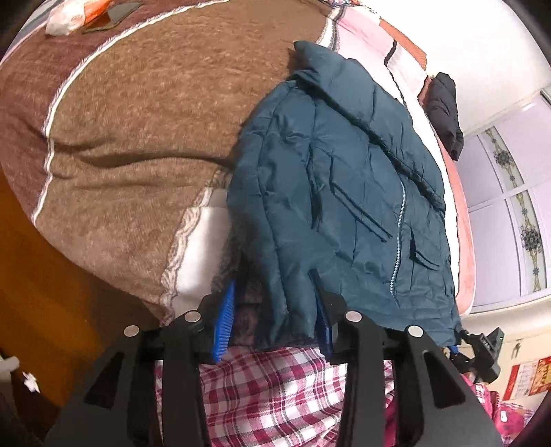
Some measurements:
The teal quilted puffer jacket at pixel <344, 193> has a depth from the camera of 22 cm.
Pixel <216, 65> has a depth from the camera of 22 cm.
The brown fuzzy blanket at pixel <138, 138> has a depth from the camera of 16 cm.
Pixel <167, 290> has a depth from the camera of 13 cm.
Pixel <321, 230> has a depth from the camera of 19 cm.
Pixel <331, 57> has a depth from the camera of 26 cm.
